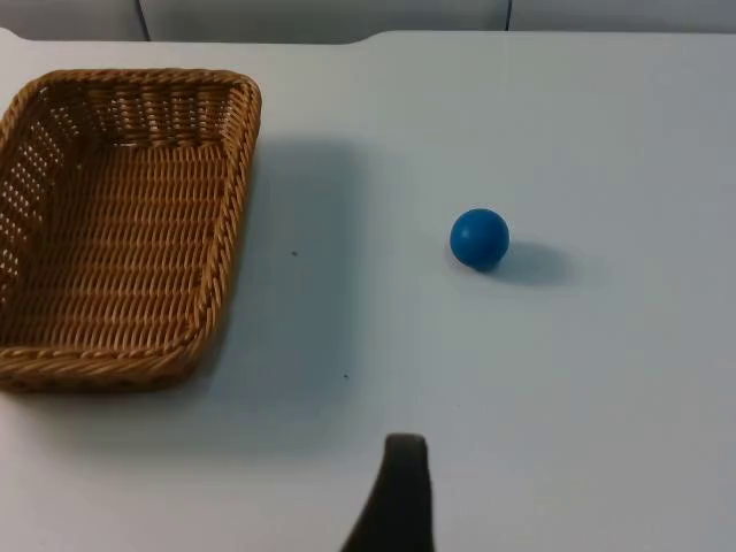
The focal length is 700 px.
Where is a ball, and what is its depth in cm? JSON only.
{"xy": [480, 238], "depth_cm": 49.6}
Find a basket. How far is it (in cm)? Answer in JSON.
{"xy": [116, 231], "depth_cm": 54.4}
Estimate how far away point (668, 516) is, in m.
0.398
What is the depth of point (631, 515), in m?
0.399
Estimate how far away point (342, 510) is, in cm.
40.5
